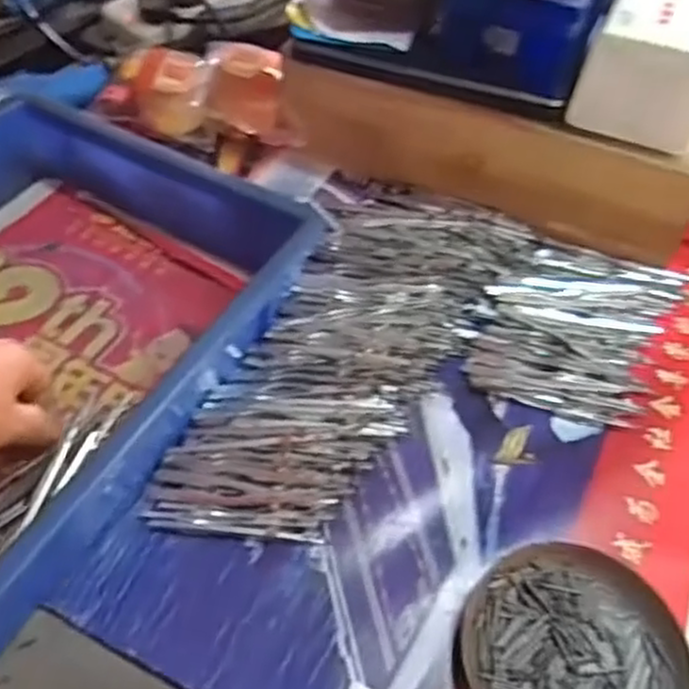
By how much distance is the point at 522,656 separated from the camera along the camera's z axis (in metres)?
0.400

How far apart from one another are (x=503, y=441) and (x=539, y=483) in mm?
34

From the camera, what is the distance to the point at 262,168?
2.132 ft

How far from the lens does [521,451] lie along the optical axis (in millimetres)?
488

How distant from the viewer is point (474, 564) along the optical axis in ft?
1.438

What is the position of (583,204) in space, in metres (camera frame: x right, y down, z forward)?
(0.184, -0.108, 0.571)

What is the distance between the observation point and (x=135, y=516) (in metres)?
0.448

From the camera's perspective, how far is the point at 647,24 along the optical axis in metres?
0.471

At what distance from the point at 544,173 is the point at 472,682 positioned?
0.362m

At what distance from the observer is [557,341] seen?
531mm

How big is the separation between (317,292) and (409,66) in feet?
0.605

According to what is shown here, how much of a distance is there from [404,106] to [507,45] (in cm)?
10.9

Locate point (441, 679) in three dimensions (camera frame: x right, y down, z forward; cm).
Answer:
(5.1, 17.5, 39.9)

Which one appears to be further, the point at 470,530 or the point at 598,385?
the point at 598,385

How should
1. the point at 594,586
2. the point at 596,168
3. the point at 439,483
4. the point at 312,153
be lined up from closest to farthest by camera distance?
1. the point at 594,586
2. the point at 439,483
3. the point at 596,168
4. the point at 312,153

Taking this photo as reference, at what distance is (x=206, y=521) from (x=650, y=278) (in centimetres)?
37.5

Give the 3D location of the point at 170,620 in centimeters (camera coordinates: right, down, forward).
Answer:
(-9.5, 15.0, 41.1)

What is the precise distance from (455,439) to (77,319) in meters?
0.280

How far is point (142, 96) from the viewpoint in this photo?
2.062 feet

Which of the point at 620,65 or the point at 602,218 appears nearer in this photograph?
the point at 620,65

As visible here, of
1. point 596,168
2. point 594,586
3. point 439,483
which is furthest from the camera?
point 596,168

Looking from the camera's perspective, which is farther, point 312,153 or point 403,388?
point 312,153

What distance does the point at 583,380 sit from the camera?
1.673 ft
